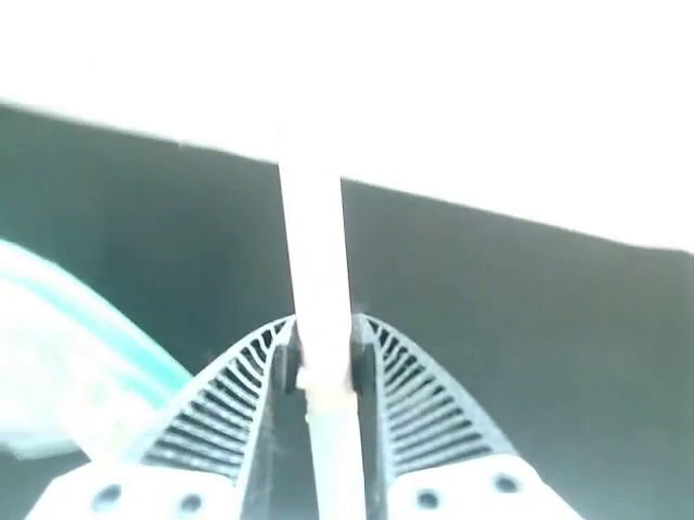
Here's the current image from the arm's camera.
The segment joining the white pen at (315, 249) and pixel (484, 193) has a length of 0.318 meters.
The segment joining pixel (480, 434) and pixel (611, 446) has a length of 0.269 meters.
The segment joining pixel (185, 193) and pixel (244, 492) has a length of 0.404 meters.
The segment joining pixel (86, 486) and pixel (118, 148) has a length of 0.471 meters.
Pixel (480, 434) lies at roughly 0.089 meters from the camera.
